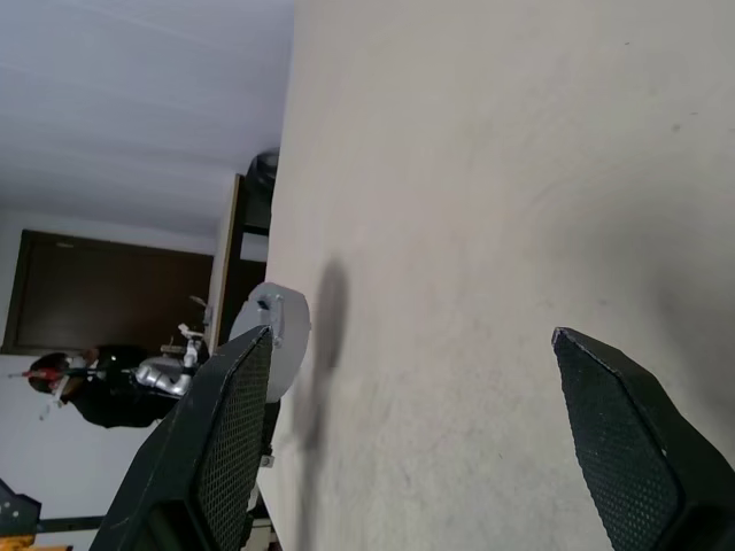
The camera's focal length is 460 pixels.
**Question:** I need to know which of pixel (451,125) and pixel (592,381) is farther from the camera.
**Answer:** Pixel (451,125)

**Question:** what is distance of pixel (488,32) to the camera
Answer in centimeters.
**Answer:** 22.1 cm

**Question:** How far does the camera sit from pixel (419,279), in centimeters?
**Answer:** 24.6 cm

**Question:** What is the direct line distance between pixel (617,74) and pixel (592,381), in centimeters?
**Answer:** 10.8 cm

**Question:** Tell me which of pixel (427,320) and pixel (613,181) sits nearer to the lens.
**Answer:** Pixel (613,181)

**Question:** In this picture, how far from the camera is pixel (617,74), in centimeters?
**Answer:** 14.4 cm

